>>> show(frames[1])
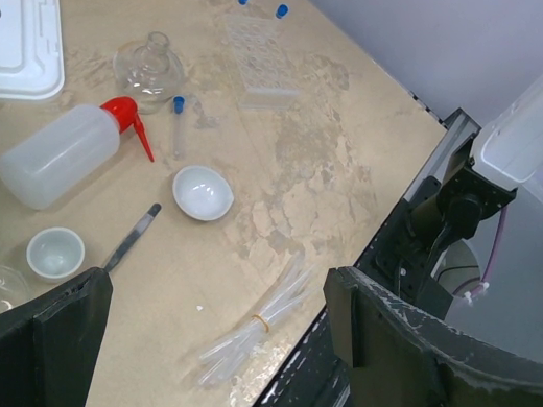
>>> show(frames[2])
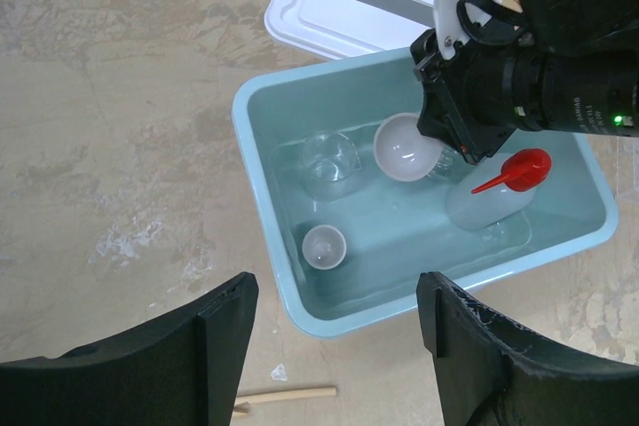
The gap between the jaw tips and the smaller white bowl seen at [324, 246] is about 246 millimetres.
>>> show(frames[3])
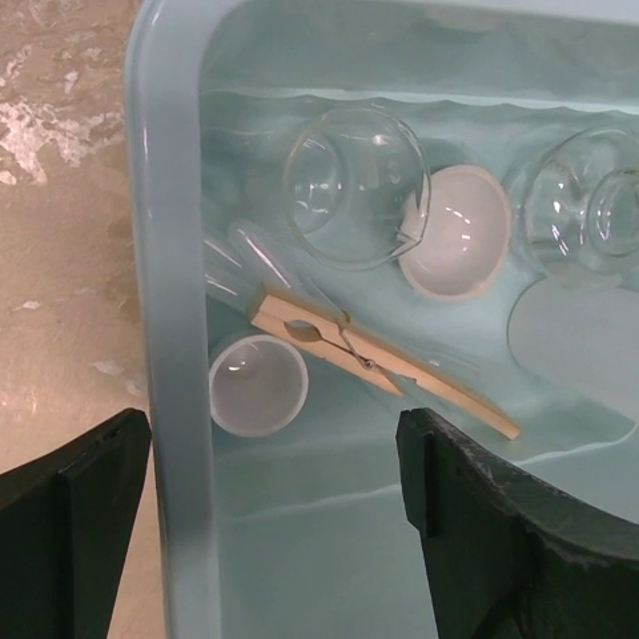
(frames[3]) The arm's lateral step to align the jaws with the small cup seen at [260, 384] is 15 millimetres to the left.
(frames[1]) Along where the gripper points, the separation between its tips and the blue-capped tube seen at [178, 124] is 341 millimetres.
